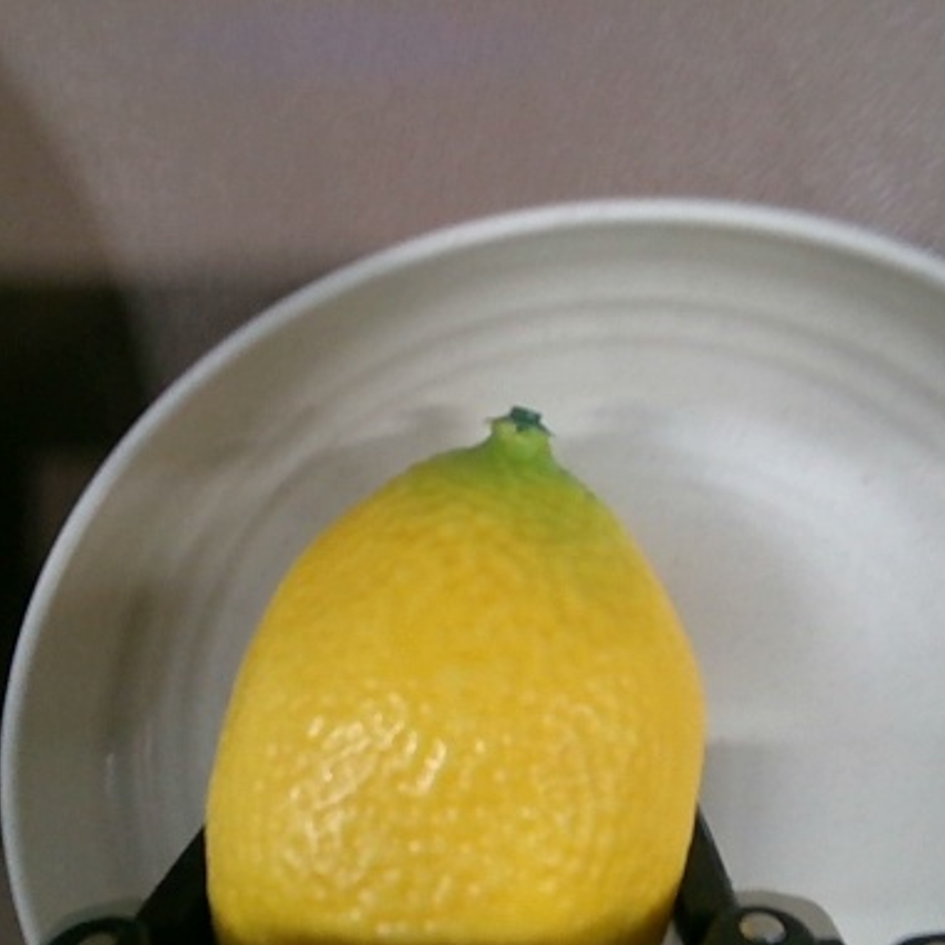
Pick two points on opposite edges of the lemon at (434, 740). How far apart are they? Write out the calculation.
Real span ≈ 5.9 cm
Endpoints: (221, 740), (703, 740)
Apparent span = 703 - 221 = 482 px
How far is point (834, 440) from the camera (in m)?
0.148
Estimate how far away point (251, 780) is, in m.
0.108
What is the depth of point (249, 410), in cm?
14.8
